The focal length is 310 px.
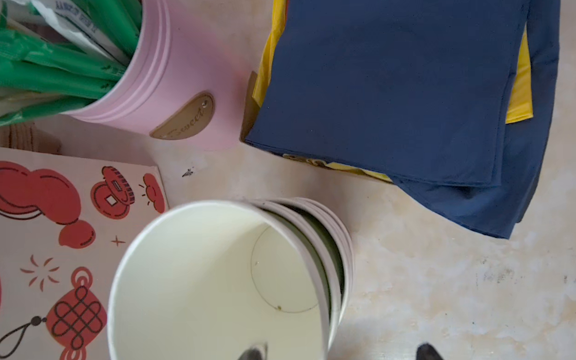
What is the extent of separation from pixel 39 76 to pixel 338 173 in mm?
223

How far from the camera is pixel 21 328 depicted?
0.702 ft

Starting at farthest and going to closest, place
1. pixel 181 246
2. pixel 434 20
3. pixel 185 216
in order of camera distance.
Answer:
1. pixel 434 20
2. pixel 181 246
3. pixel 185 216

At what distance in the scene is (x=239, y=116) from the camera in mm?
312

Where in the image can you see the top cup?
[213,306]

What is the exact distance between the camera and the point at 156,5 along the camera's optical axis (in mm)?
207

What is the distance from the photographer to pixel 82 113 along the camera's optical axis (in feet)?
0.702

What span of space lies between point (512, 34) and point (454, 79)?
5.0 centimetres

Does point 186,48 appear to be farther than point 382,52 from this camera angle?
No

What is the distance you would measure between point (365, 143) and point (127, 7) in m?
0.168

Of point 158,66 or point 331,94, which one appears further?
point 331,94

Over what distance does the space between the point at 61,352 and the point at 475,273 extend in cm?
32.0

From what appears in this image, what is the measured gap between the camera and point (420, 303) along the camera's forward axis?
0.909 feet

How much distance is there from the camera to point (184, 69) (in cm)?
23.3

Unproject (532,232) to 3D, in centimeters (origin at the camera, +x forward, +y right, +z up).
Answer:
(24.7, 22.1, -4.4)

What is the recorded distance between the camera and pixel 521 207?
7.00 inches

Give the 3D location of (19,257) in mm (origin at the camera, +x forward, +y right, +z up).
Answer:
(227, -167, -47)

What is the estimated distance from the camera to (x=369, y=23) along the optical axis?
26.2 cm
